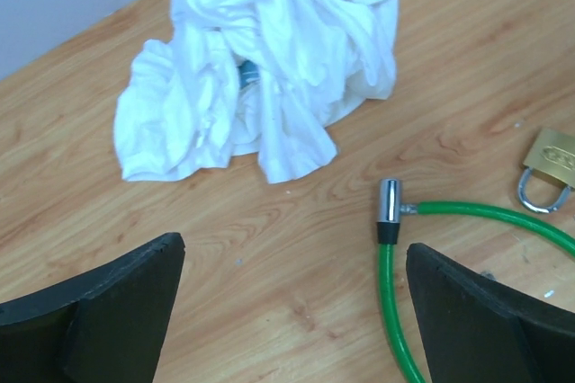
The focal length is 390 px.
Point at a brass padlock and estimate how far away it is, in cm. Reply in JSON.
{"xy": [560, 156], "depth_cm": 32.5}
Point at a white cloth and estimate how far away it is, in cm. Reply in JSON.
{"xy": [309, 28], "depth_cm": 32.2}
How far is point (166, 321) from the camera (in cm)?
13.5
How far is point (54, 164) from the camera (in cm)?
44.6
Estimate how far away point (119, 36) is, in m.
0.463
